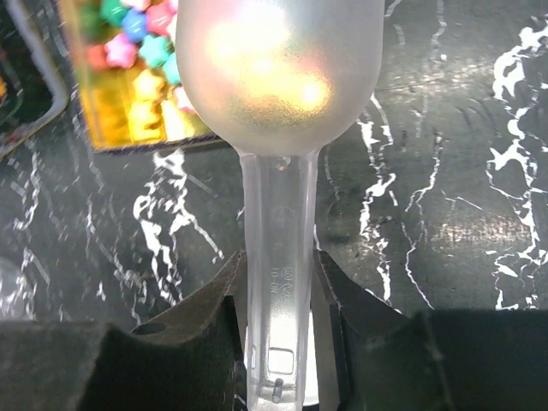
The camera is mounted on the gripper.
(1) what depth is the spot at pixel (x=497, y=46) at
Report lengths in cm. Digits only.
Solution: 22.4
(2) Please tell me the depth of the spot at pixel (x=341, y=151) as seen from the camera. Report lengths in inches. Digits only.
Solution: 10.4
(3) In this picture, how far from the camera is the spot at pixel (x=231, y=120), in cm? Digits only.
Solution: 11.1
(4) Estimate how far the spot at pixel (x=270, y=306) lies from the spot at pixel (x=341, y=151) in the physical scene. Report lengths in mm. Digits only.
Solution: 154
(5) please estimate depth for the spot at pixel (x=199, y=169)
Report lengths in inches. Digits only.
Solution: 11.8
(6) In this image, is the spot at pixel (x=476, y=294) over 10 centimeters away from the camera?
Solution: yes
